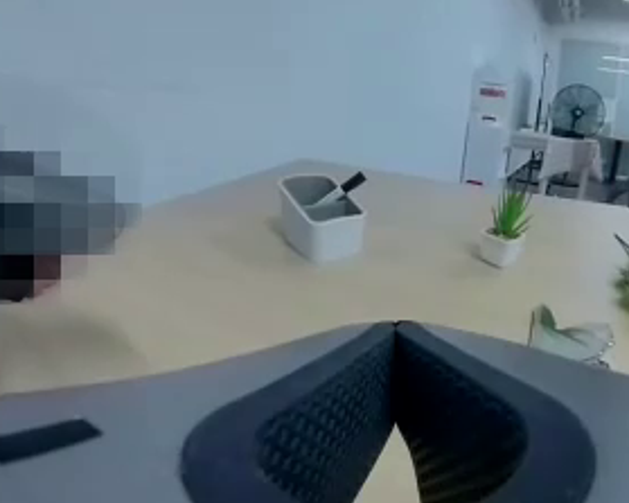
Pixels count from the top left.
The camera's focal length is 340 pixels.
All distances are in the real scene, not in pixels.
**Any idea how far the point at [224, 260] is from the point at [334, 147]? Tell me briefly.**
About 0.92 m.

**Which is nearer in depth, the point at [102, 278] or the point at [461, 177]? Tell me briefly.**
The point at [102, 278] is nearer the lens.

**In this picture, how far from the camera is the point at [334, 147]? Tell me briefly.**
About 1.29 m from the camera.

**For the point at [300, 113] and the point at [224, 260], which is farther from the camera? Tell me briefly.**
The point at [300, 113] is deeper.

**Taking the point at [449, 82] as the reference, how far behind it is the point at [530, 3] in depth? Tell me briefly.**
The point at [530, 3] sits 1.09 m further back.

